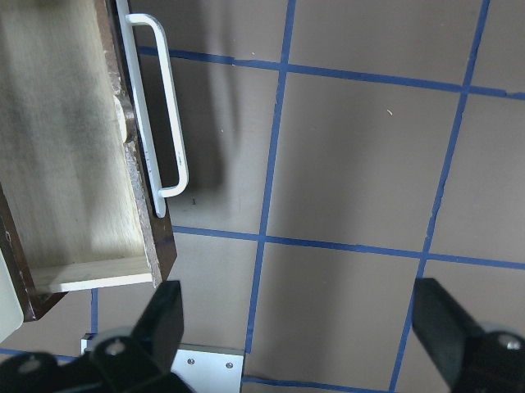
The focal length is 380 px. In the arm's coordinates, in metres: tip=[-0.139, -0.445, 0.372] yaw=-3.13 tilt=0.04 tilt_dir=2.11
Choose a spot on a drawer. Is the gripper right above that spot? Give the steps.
Drawer: pixel (83, 227)
Where the gripper would land: (278, 159)
Error right in the image ≈ -0.215 m
Error up in the image ≈ -0.054 m
Image right, in the arm's axes = (cos(yaw), sin(yaw)) = (cos(-3.13), sin(-3.13)) = (-1.000, -0.012)
Image up, in the arm's axes = (-sin(yaw), cos(yaw)) = (0.012, -1.000)
Move = error right × image right + error up × image up = -0.215 × (-1.000, -0.012) + (-0.054) × (0.012, -1.000) = (0.214, 0.057) m
Goal = tip + move = (-0.139, -0.445) + (0.214, 0.057) = (0.075, -0.388) m
Length of the move = √(0.214² + 0.057²) = 0.221 m
Lined up (within 0.02 m)? 0.221 ≥ 0.02, so no
